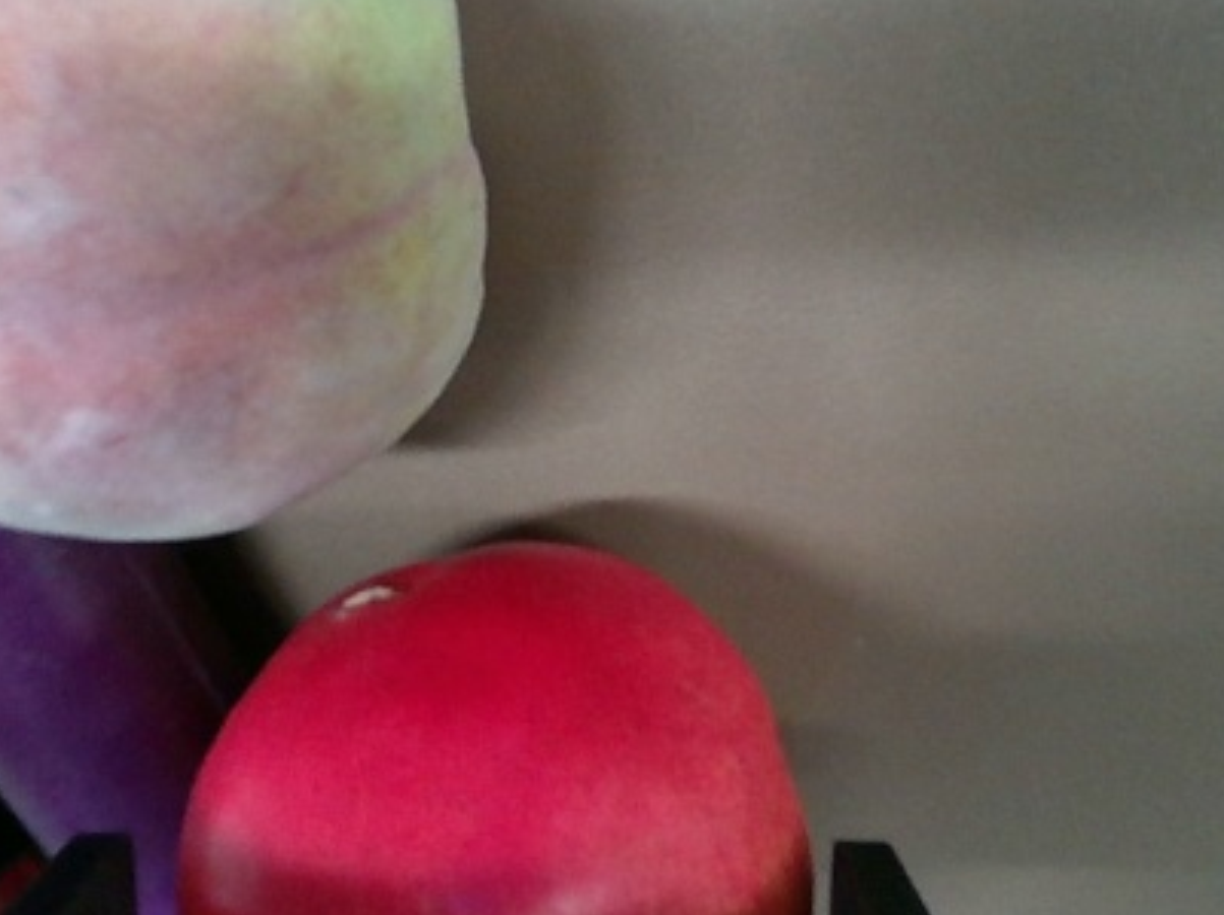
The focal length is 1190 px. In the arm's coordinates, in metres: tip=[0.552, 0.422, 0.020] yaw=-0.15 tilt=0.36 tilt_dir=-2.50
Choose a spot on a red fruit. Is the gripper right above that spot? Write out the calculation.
Red fruit: pixel (492, 892)
Going straight down, the gripper lands at: (540, 763)
Offset right in the picture ≈ 0.013 m (measured parallel to the ground, though from here the point appears left of the landing spot)
Offset up in the picture ≈ 0.030 m (measured parallel to the ground, though from here the point appears below the landing spot)
Picture right, in the arm's axes = (cos(yaw), sin(yaw)) = (cos(-0.15), sin(-0.15)) = (0.989, -0.149)
Picture up, in the arm's axes = (-sin(yaw), cos(yaw)) = (0.149, 0.989)
Move = offset right × picture right + offset up × picture up = 0.013 × (0.989, -0.149) + 0.030 × (0.149, 0.989) = (0.017, 0.028) m
Target = tip + move = (0.552, 0.422) + (0.017, 0.028) = (0.569, 0.450) m
Distance to move = √(0.017² + 0.028²) = 0.033 m
Lined up (within 0.02 m)? 0.033 ≥ 0.02, so no
